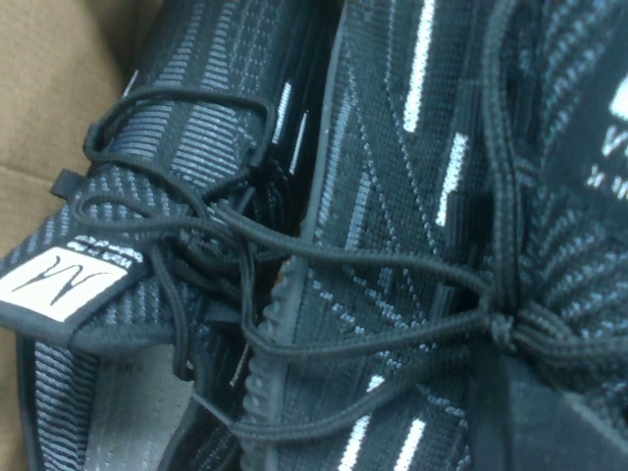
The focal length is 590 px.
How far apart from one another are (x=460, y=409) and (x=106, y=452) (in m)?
0.128

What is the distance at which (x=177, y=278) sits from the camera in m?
0.176

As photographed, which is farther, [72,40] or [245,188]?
[72,40]

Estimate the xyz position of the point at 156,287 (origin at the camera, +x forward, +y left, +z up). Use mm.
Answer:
(171, 44, -11)

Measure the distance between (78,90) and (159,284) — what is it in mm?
113

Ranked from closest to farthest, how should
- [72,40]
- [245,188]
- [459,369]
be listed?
[459,369] < [245,188] < [72,40]

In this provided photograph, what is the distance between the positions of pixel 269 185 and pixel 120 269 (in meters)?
0.069

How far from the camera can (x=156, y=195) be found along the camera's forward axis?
192 millimetres

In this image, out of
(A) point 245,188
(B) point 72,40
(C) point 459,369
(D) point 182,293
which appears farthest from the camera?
(B) point 72,40

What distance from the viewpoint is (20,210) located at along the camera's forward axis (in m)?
0.208

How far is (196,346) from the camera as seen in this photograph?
176 millimetres

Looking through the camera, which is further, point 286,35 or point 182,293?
point 286,35

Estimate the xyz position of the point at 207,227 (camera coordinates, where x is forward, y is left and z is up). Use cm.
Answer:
(18.1, 3.1, 0.7)

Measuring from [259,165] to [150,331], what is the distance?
74mm

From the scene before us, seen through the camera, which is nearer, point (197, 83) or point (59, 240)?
point (59, 240)

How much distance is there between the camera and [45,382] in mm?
191

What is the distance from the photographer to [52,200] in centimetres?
22.4

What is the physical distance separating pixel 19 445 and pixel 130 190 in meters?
0.093

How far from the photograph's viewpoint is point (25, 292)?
15.8 centimetres

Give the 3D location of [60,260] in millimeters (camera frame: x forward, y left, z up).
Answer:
(167, 70, -3)

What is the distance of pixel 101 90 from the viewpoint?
256 mm

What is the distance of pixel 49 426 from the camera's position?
0.631 ft

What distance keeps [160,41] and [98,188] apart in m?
0.076
